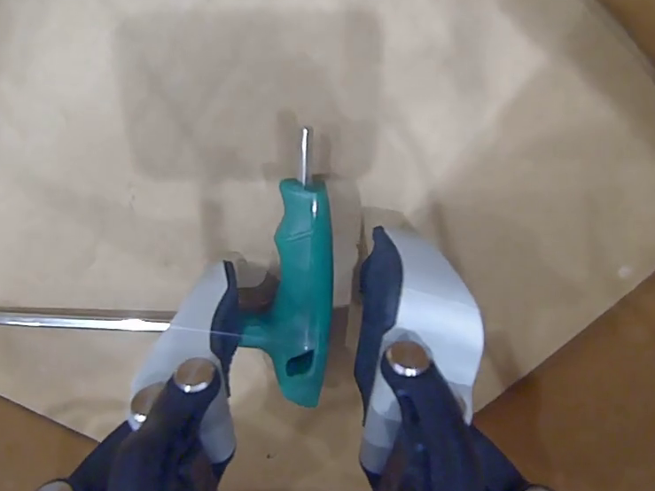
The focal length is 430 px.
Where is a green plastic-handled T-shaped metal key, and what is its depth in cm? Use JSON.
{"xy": [292, 331], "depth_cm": 11.7}
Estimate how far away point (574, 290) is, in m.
0.142
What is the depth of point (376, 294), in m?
0.102
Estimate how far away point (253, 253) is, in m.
0.133
